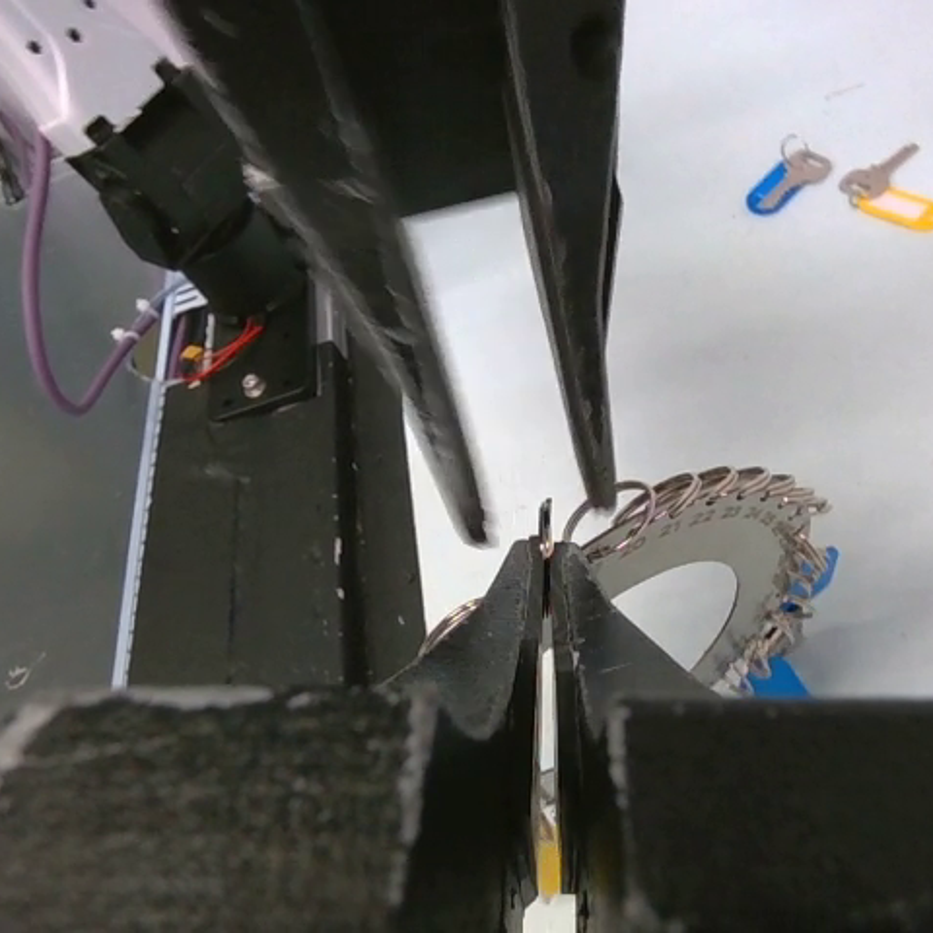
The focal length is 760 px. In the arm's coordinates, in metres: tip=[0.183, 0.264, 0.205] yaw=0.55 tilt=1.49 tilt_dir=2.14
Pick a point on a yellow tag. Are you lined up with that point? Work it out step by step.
Yellow tag: pixel (916, 212)
Going straight down, the gripper lands at: (661, 773)
Offset right in the image ≈ 0.164 m
Offset up in the image ≈ 0.279 m
Image right, in the arm's axes = (cos(yaw), sin(yaw)) = (cos(0.55), sin(0.55)) = (0.853, 0.523)
Image up, in the arm's axes = (-sin(yaw), cos(yaw)) = (-0.523, 0.853)
Move = offset right × image right + offset up × image up = 0.164 × (0.853, 0.523) + 0.279 × (-0.523, 0.853) = (-0.006, 0.324) m
Goal = tip + move = (0.183, 0.264) + (-0.006, 0.324) = (0.177, 0.588) m
Length of the move = √((-0.006)² + 0.324²) = 0.324 m
Lined up (within 0.02 m)? 0.324 ≥ 0.02, so no
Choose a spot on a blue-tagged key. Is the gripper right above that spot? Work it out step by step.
Blue-tagged key: pixel (803, 166)
Going straight down, the gripper lands at: (661, 773)
Offset right in the image ≈ 0.114 m
Offset up in the image ≈ 0.336 m
Image right, in the arm's axes = (cos(yaw), sin(yaw)) = (cos(0.55), sin(0.55)) = (0.853, 0.523)
Image up, in the arm's axes = (-sin(yaw), cos(yaw)) = (-0.523, 0.853)
Move = offset right × image right + offset up × image up = 0.114 × (0.853, 0.523) + 0.336 × (-0.523, 0.853) = (-0.078, 0.346) m
Goal = tip + move = (0.183, 0.264) + (-0.078, 0.346) = (0.105, 0.610) m
Length of the move = √((-0.078)² + 0.346²) = 0.355 m
Lined up (within 0.02 m)? 0.355 ≥ 0.02, so no
